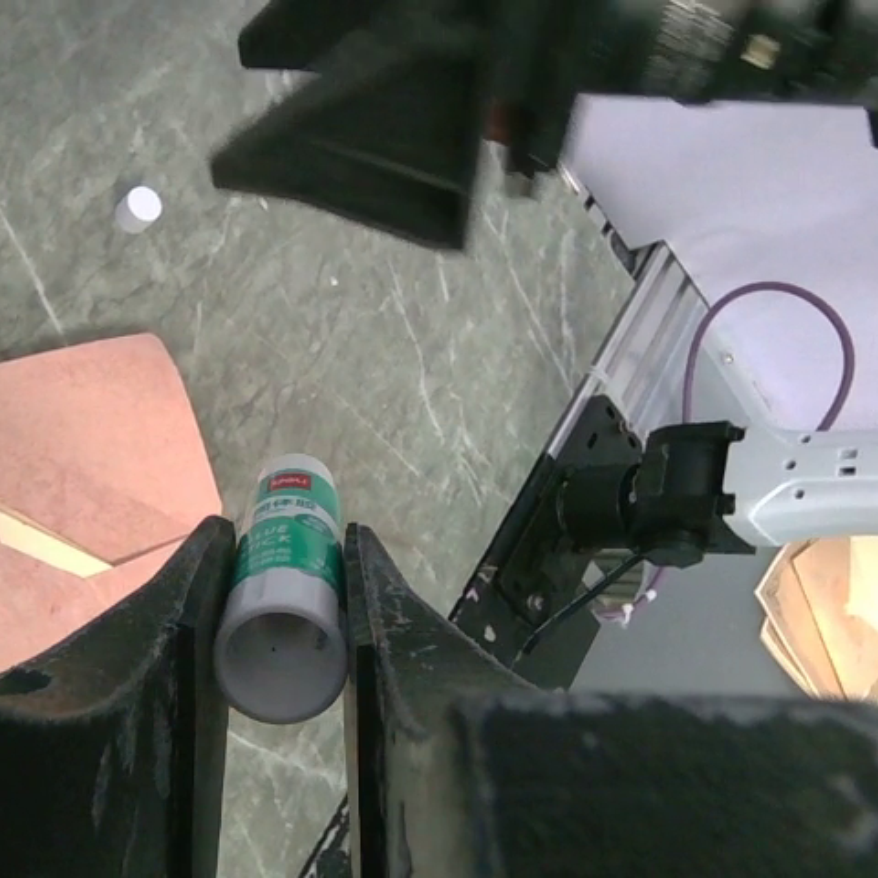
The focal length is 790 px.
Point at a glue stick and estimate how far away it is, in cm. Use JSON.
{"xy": [282, 631], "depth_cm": 9.2}
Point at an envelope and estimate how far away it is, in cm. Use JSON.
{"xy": [46, 492], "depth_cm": 40.2}
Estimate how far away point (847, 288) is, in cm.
66.9
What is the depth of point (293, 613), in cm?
9.7
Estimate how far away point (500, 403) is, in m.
0.59
